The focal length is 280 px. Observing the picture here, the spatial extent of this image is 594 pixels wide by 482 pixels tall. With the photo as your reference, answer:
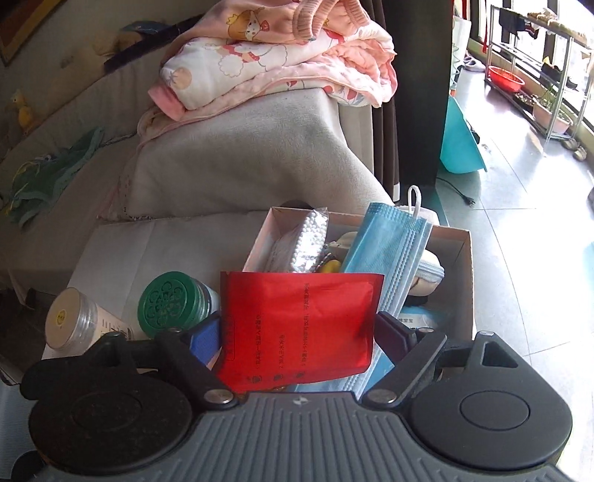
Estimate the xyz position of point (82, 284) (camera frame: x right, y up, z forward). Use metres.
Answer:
(-0.369, -0.059, 0.361)

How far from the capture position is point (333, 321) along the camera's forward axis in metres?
0.121

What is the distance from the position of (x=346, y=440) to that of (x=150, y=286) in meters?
0.235

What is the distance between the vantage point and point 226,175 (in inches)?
12.06

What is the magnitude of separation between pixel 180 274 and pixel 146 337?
131mm

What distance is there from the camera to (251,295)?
0.381ft

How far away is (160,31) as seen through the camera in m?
0.586

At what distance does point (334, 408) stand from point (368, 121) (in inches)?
27.29

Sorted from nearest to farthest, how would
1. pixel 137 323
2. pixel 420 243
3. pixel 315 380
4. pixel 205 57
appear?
pixel 315 380 → pixel 420 243 → pixel 205 57 → pixel 137 323

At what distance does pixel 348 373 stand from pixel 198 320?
140 mm

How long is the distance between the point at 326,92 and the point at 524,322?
35.06 inches

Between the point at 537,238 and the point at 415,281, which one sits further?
the point at 537,238

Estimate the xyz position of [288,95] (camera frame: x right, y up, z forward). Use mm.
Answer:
(-14, 175, 279)

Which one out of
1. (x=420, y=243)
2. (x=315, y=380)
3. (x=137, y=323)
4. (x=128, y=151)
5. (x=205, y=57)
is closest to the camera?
(x=315, y=380)

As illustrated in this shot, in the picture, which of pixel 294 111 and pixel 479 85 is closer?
pixel 294 111

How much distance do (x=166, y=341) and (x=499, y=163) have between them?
1.504m

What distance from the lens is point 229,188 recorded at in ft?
1.063

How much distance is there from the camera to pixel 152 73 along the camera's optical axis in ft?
2.284

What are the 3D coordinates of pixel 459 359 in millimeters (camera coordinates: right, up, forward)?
(52, -35, 74)

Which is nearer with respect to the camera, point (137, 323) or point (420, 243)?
point (420, 243)

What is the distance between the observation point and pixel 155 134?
295 millimetres

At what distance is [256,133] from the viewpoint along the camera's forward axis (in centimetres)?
26.5

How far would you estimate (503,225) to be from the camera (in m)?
0.875
